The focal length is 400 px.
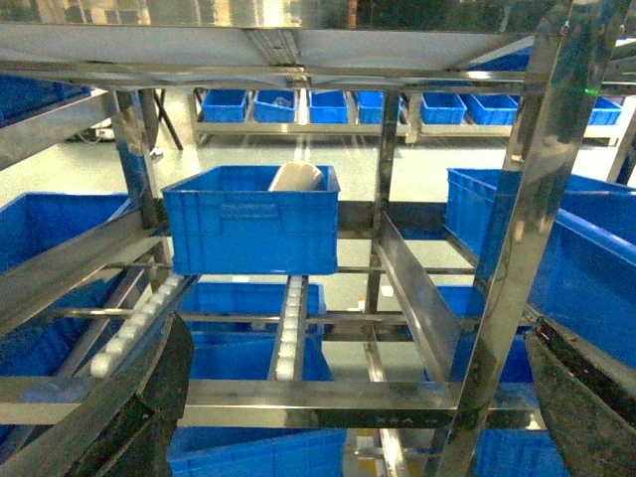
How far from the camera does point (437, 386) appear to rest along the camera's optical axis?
0.476 m

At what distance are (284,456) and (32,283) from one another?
1.749ft

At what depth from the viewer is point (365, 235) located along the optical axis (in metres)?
1.140

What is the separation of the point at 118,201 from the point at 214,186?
36.4cm

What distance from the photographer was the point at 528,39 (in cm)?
29.8

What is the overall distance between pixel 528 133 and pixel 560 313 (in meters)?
0.391

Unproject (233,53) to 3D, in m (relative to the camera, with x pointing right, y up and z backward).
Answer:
(-0.099, 0.207, -0.424)

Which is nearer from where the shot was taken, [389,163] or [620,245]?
[620,245]

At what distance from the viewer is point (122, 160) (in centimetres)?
102.7

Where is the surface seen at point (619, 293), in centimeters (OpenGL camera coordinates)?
(34.0, -5.2, -46.7)

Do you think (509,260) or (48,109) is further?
(48,109)

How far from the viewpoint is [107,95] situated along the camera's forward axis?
0.913 metres

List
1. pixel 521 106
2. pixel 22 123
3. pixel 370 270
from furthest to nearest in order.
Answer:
pixel 370 270
pixel 22 123
pixel 521 106

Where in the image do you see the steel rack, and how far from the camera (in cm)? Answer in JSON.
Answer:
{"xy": [517, 199], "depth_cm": 32.5}

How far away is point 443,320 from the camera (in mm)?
560

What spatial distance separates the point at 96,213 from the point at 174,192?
2.026ft

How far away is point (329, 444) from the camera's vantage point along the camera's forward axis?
0.714m

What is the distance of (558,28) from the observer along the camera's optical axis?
263 mm
